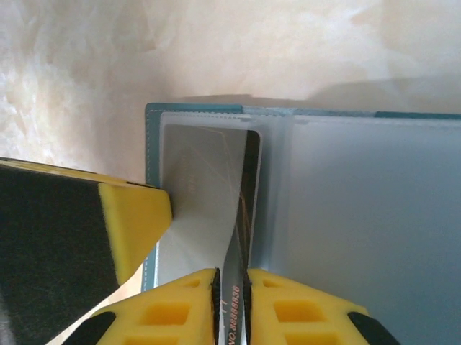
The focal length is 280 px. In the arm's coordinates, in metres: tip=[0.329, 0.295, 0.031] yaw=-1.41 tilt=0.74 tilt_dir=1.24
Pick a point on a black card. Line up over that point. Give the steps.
Black card: at (250, 187)
Going straight down, the gripper lands at: (250, 271)
Error right in the image ~ 0.000 m
Error up in the image ~ 0.030 m
Image right, in the arm's axes = (cos(yaw), sin(yaw)) = (cos(-1.41), sin(-1.41)) = (0.160, -0.987)
Image up, in the arm's axes = (-sin(yaw), cos(yaw)) = (0.987, 0.160)
Move = error right * image right + error up * image up = 0.000 * (0.160, -0.987) + 0.030 * (0.987, 0.160) = (0.030, 0.005) m
Goal = tip + move = (0.329, 0.295) + (0.030, 0.005) = (0.359, 0.300) m
Length of the move = sqrt(0.030**2 + 0.005**2) = 0.030 m
Lined up before the move (within 0.02 m)? 0.030 >= 0.02, so no
